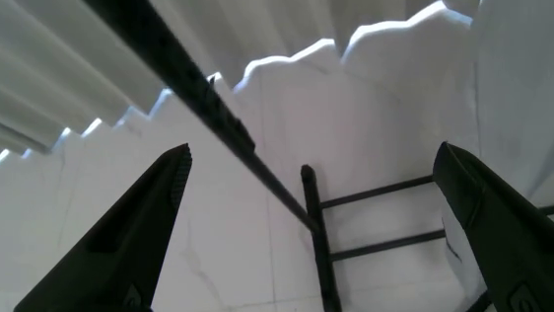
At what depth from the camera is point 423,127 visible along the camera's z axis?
35.36 inches

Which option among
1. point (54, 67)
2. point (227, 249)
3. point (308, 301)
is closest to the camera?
point (308, 301)

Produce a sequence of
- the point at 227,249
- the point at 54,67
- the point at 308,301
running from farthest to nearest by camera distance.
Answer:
the point at 54,67, the point at 227,249, the point at 308,301

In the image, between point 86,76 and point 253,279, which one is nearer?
point 253,279

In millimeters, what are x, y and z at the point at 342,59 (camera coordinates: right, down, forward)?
(230, -336, 1117)

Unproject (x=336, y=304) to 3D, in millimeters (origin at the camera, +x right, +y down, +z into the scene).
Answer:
(142, 353, 748)

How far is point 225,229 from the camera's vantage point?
960mm

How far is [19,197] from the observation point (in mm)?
1342

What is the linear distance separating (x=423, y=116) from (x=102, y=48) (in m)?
1.033

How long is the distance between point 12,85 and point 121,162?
1.446 feet

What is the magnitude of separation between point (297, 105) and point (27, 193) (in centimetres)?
118.0

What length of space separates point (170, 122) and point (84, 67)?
33.4cm

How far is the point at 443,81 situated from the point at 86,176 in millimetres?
1324

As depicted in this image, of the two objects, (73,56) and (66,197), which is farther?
(66,197)

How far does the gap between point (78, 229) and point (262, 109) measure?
2.585 feet

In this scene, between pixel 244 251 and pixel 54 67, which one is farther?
pixel 54 67

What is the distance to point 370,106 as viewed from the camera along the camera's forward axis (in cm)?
99.3

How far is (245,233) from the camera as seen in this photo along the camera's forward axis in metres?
0.933

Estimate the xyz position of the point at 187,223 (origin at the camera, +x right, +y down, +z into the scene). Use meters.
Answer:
(-0.281, 0.214, 1.014)

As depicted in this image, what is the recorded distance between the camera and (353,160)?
92.6cm

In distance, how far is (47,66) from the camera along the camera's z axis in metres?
1.077

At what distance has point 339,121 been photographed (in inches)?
39.48

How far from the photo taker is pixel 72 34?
98.4cm
